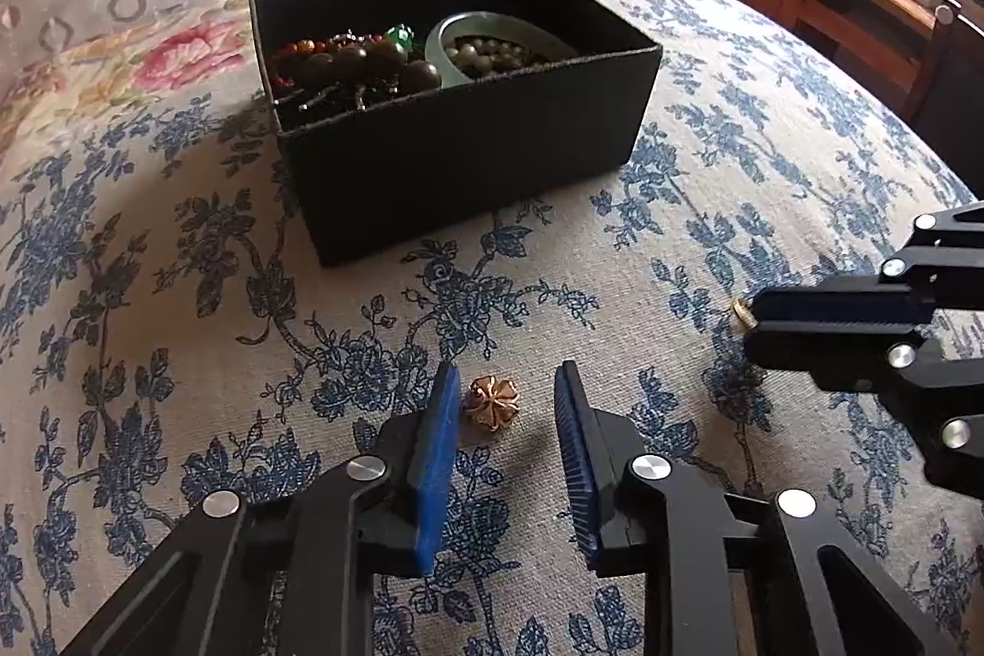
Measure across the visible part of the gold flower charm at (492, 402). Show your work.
Physical span ≈ 1.5 cm
Edge pixels: (482, 429), (501, 379)
Apparent span = √((501 − 482)² + (429 − 379)²) = 53 px
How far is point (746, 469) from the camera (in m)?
0.120
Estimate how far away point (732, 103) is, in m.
0.237
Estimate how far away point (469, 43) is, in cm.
18.5
